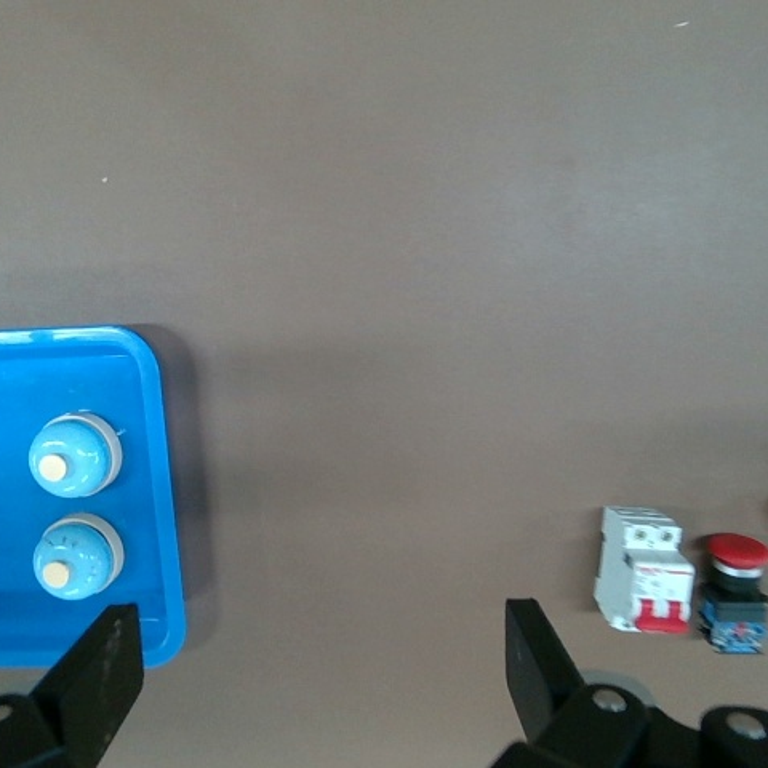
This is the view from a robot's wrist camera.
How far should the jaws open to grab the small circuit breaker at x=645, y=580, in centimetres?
Roughly 6.2 centimeters.
